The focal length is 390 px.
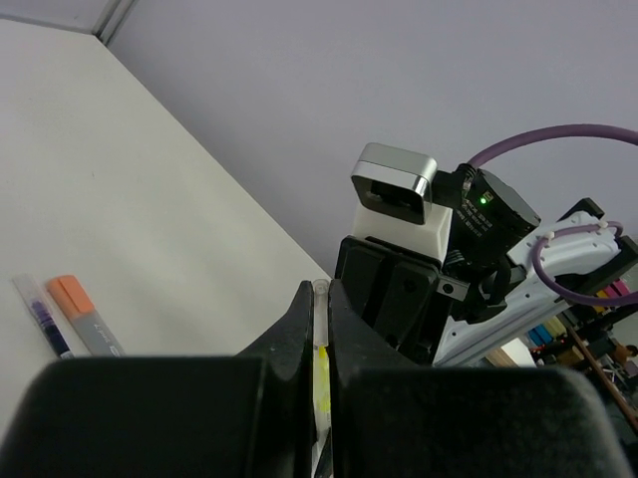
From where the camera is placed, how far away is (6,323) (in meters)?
0.320

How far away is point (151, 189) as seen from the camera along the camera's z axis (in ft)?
1.849

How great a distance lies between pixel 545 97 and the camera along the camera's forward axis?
0.672 meters

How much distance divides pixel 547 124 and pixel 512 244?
0.528 m

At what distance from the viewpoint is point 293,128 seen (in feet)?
2.554

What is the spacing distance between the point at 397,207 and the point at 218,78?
2.232 feet

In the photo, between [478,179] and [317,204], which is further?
[317,204]

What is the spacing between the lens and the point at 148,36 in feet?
2.524

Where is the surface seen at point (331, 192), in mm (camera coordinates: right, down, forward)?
(14, -99, 809)

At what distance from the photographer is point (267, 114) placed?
77.8cm

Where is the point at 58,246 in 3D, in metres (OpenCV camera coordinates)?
(-0.274, 0.006, 0.398)

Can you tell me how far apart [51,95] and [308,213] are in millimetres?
478

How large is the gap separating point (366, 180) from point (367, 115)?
1.891 feet

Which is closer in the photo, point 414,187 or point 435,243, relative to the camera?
point 414,187

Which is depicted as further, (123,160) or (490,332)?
(490,332)

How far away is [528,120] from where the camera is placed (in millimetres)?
691

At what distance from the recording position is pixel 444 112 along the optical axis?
28.10 inches

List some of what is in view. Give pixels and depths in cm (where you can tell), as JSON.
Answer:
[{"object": "purple pen", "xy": [40, 314], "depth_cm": 33.8}, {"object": "clear pen cap", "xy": [321, 300]}]
